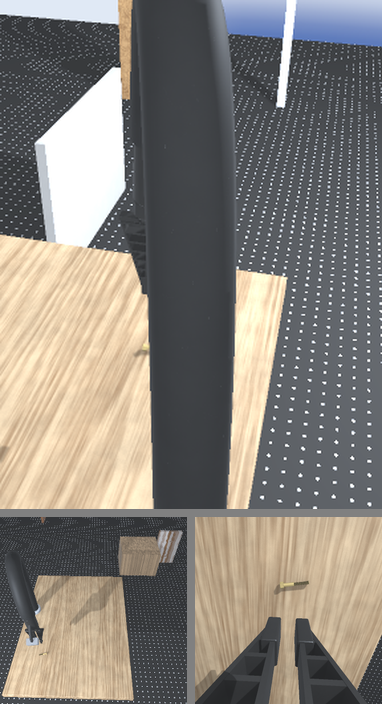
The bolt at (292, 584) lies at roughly 19.9 cm from the camera.
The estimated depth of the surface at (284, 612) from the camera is 22.7 cm.
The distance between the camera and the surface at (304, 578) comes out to 20.1 cm.
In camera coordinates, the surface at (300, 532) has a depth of 17.7 cm.
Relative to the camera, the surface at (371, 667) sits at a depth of 127.9 cm.
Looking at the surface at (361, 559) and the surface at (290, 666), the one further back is the surface at (290, 666).
